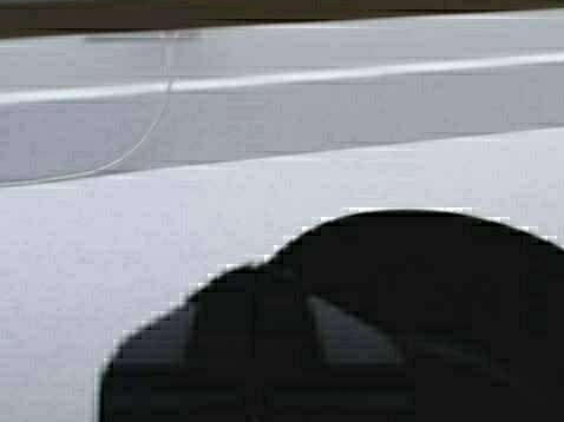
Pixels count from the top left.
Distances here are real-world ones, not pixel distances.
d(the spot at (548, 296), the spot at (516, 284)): 25 mm
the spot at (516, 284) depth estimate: 557 mm
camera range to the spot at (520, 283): 558 mm
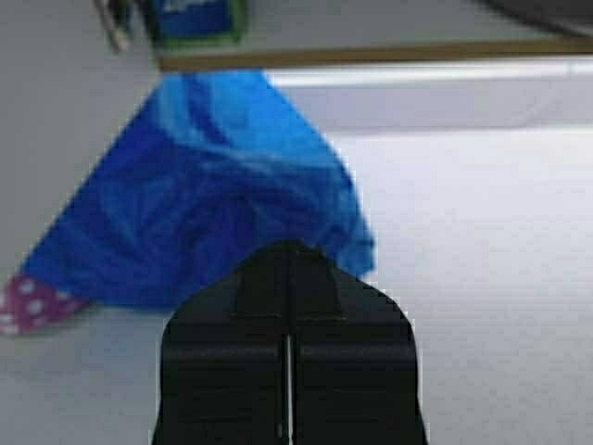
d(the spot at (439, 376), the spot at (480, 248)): 190 mm
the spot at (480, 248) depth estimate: 762 mm
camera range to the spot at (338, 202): 618 mm
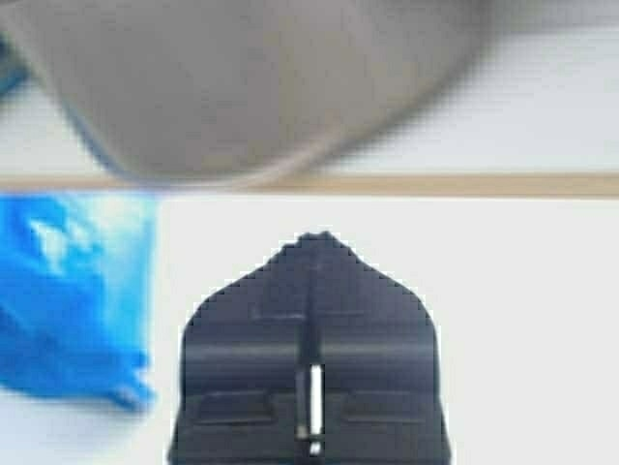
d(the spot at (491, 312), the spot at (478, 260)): 76 mm
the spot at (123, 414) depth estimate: 657 mm
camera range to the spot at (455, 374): 578 mm
